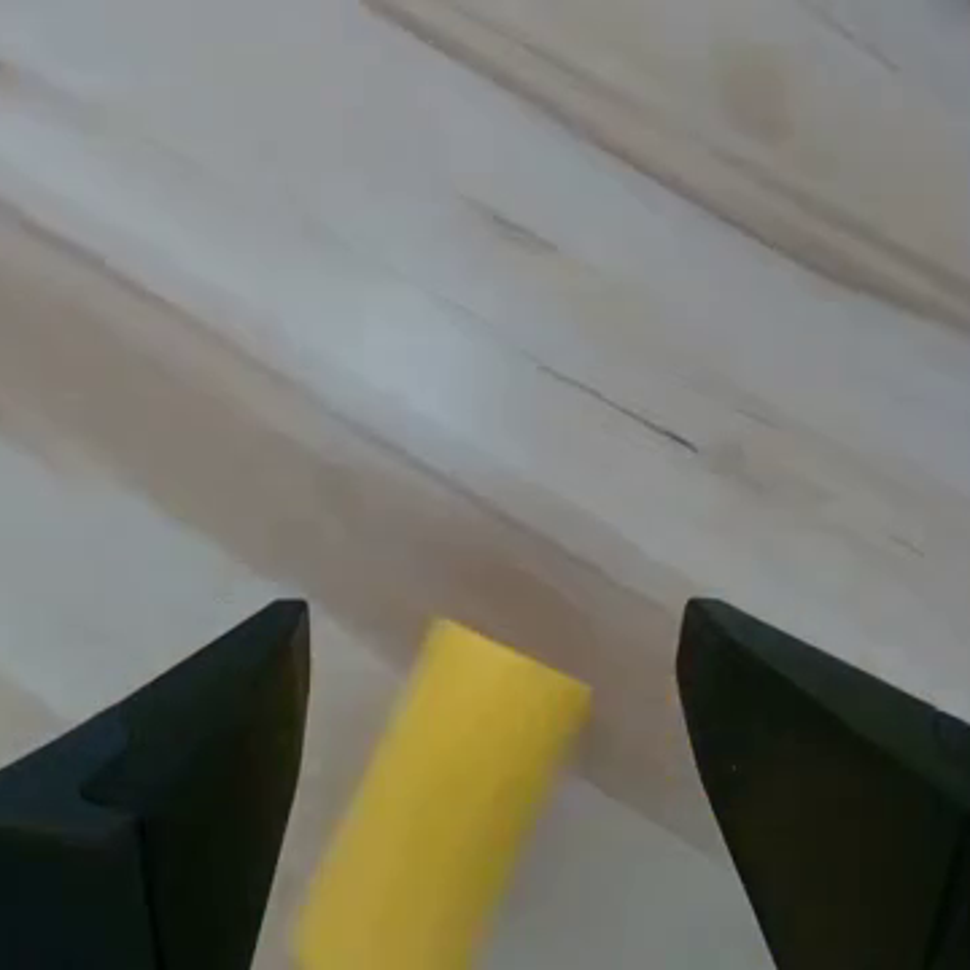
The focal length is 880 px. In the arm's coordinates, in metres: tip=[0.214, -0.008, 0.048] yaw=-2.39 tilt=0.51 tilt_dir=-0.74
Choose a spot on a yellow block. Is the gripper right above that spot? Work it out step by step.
Yellow block: pixel (410, 885)
Going straight down, the gripper lands at: (491, 633)
Gap right in the image ≈ -0.013 m
Gap up in the image ≈ -0.041 m
Image right, in the arm's axes = (cos(yaw), sin(yaw)) = (cos(-2.39), sin(-2.39)) = (-0.731, -0.683)
Image up, in the arm's axes = (-sin(yaw), cos(yaw)) = (0.683, -0.731)
Move = gap right × image right + gap up × image up = -0.013 × (-0.731, -0.683) + (-0.041) × (0.683, -0.731) = (-0.019, 0.039) m
Target = tip + move = (0.214, -0.008) + (-0.019, 0.039) = (0.195, 0.031) m
Distance to move = √((-0.019)² + 0.039²) = 0.043 m
Lined up (within 0.02 m)? 0.043 ≥ 0.02, so no
